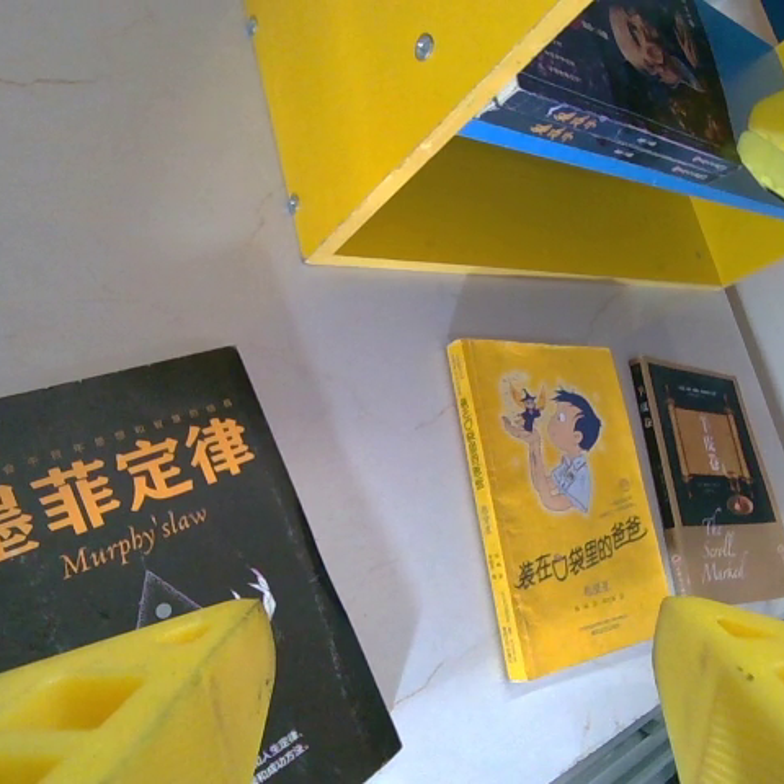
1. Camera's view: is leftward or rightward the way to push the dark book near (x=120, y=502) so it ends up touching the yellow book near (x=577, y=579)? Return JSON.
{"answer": "rightward"}
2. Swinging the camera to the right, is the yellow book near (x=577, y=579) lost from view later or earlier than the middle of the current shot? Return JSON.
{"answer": "later"}
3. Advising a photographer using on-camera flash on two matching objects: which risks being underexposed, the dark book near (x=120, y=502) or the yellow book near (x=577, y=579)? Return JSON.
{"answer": "the yellow book"}
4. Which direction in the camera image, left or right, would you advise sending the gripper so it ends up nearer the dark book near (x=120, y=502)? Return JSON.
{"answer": "left"}
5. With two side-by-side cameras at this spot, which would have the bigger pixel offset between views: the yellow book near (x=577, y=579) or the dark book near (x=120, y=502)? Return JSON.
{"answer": "the dark book"}
